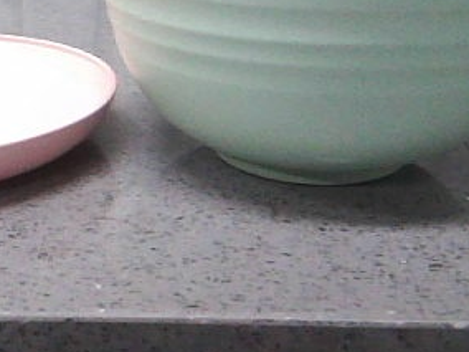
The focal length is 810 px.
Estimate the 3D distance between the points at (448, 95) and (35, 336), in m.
0.16
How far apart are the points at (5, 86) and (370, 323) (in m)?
0.27
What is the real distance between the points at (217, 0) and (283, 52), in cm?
2.8
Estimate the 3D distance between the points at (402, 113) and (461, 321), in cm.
7.5
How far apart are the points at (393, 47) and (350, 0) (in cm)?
2.2
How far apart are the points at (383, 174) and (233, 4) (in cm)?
12.0
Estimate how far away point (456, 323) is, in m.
0.25
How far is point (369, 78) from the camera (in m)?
0.27
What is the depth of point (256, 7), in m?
0.27
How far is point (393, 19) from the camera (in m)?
0.26
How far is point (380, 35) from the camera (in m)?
0.26
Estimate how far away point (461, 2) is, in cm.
25.9
